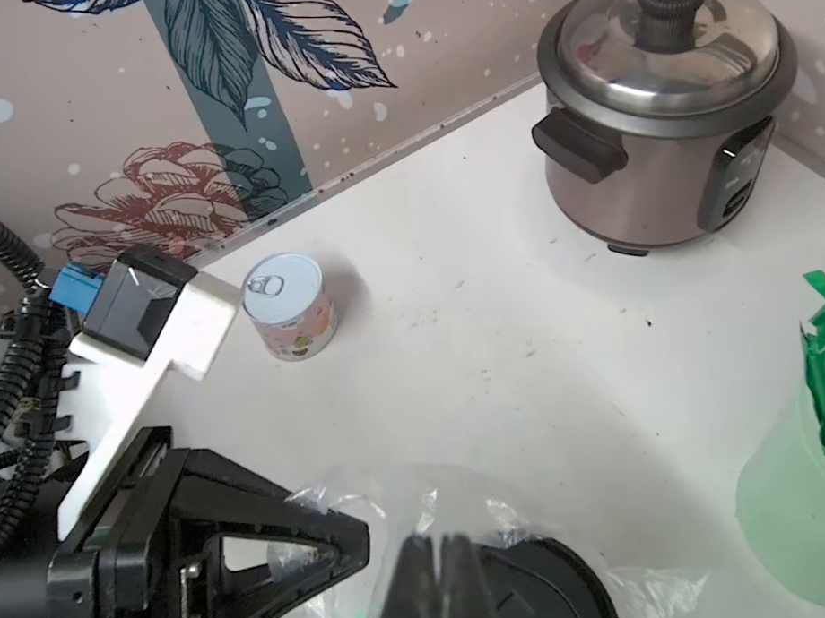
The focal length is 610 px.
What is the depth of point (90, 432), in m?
0.218
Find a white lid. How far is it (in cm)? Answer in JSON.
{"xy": [282, 287], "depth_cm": 54.5}
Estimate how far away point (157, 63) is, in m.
0.583
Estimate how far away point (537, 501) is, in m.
0.463
